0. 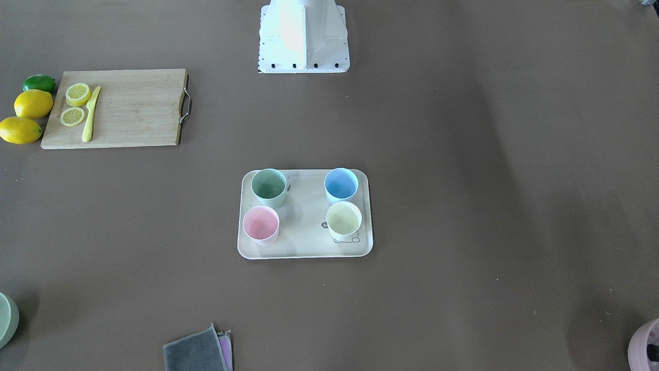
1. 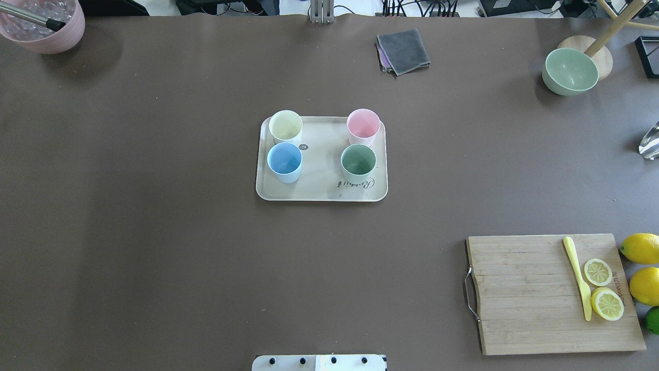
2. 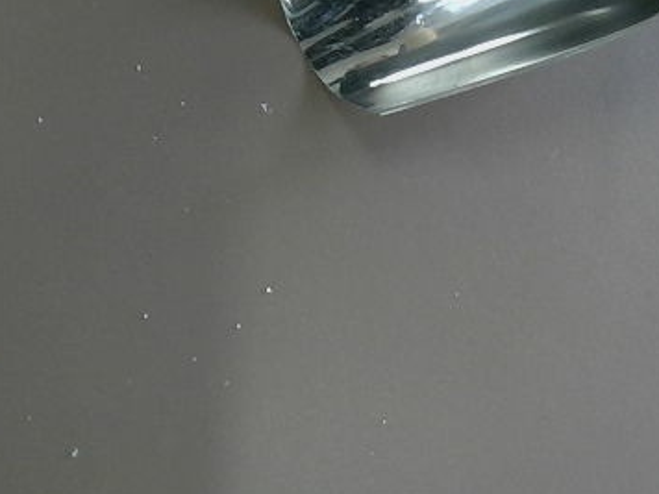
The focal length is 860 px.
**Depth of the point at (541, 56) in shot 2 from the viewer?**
Roughly 265 millimeters.

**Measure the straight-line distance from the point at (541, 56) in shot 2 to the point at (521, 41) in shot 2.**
I'd say 8 millimeters.

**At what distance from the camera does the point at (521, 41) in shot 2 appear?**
The camera is 265 millimeters from the point at (521, 41) in shot 2.

